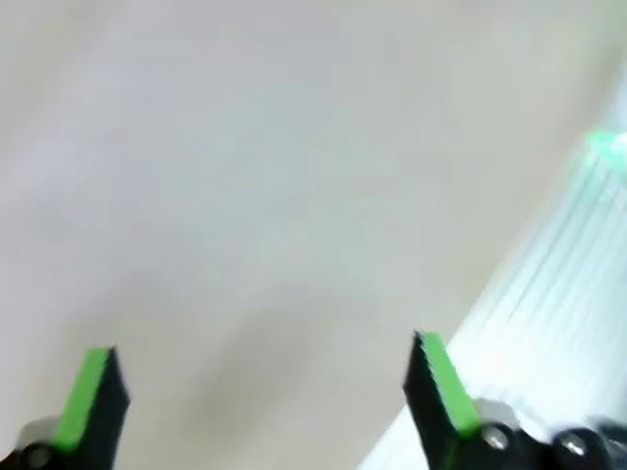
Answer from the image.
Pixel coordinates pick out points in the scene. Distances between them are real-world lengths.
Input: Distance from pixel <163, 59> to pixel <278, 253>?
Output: roughly 0.135 meters
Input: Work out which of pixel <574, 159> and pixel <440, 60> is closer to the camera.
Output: pixel <440, 60>
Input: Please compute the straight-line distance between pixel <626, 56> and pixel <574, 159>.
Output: roughly 0.152 meters
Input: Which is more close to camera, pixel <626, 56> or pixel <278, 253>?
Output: pixel <278, 253>
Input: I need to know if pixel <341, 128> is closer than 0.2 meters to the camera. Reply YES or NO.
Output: NO
